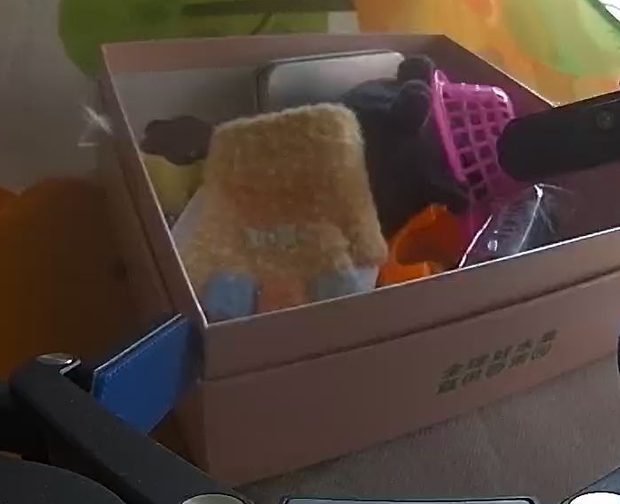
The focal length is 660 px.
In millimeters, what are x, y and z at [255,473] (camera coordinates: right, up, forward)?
(-17, -66, 189)

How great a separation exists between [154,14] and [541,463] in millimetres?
289

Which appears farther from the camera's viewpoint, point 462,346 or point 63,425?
point 462,346

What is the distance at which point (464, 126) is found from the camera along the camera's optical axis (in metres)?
0.25

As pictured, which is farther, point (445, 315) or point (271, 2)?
point (271, 2)

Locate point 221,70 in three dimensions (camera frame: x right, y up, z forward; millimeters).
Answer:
(-42, 81, 292)

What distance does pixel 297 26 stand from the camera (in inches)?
14.33

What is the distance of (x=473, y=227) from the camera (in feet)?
0.76

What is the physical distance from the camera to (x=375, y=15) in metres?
0.38

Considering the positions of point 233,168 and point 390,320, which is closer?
point 390,320

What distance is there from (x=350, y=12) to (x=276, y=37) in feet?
0.33

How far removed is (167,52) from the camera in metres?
0.28

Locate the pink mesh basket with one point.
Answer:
(476,133)

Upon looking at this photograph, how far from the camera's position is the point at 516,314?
192mm

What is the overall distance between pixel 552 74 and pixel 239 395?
35.8 cm

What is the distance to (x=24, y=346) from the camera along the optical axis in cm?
21.7

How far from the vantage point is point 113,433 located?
3.28 inches

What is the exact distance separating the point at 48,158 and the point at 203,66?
9.4 centimetres
